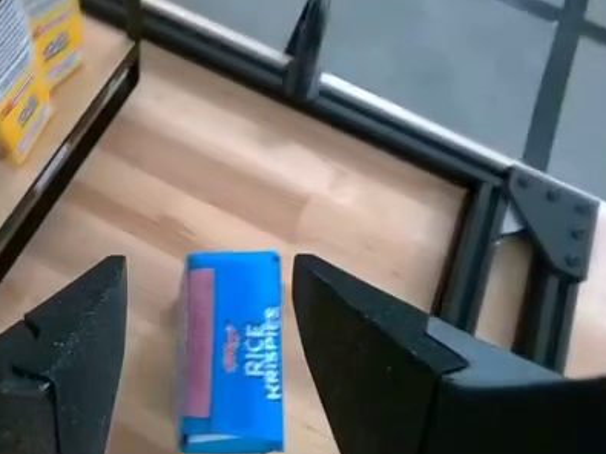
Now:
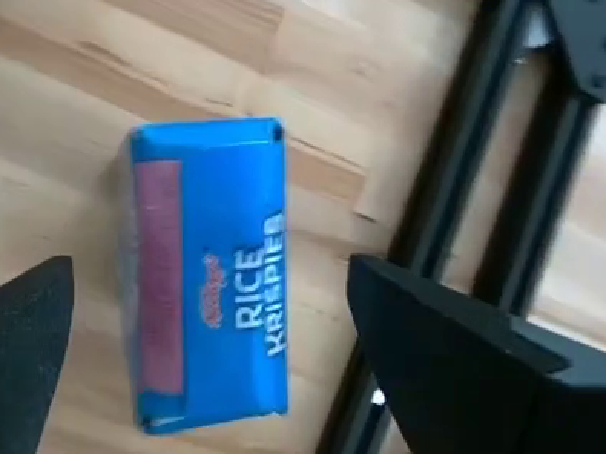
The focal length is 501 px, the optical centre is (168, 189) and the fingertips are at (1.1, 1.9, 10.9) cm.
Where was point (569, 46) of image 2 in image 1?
[538, 233]
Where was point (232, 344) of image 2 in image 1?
[242, 385]
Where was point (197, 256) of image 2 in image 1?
[222, 325]
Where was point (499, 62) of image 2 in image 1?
[481, 242]
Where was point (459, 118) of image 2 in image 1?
[453, 284]
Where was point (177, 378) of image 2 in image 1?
[206, 405]
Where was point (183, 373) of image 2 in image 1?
[210, 401]
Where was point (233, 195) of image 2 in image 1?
[246, 290]
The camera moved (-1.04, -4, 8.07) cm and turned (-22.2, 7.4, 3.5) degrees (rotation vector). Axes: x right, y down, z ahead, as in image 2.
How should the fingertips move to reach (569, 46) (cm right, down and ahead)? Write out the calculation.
In image 1: (538, 233)
Lens distortion: small
With the camera's turn undone = (538, 233) rotated by (22.2, -7.4, -3.5) degrees = (457, 18)
Disparity in x = 457 − 569 = -112 px
Pixels from centre = 457 − 168 = 289 px
Depth = (focal length × move right − pixels from centre × move ahead) / disparity = (501 × (-1.04) − 289 × 8.07) / (-112) = (-521.04 − 2332.23) / (-112) = -2853.27 / (-112) = 25.5 cm
Right of the camera ≈ 20.8 cm
Down from the camera ≈ -7.3 cm
From the fingertips = (right, down, depth) − fingertips = (20.8, -7.3, 25.5) − (1.1, 1.9, 10.9) = (19.7, -9.2, 14.6) cm
Would the fingertips close on that exact spot? no
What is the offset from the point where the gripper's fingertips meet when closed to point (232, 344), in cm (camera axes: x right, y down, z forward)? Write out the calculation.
In image 1: (242, 385)
Lens distortion: small
With the camera's turn undone = (242, 385) rotated by (22.2, -7.4, -3.5) degrees = (178, 178)
Disparity in y = 178 − 344 = -166 px
Pixels from centre = 178 − 189 = -11 px
Depth = (focal length × move down − pixels from centre × move ahead) / disparity = (501 × (-4) − (-11) × 8.07) / (-166) = (-2004 − (-88.77)) / (-166) = -1915.23 / (-166) = 11.5 cm
Right of the camera = (x − centre x) × depth / focal length = (232 − 168) × 11.5 / 501 = 1.5 cm
Down from the camera = (y − centre y) × depth / focal length = (344 − 189) × 11.5 / 501 = 3.6 cm
From the fingertips = (right, down, depth) − fingertips = (1.5, 3.6, 11.5) − (1.1, 1.9, 10.9) = (0.4, 1.7, 0.6) cm
Would the fingertips close on that exact spot? no
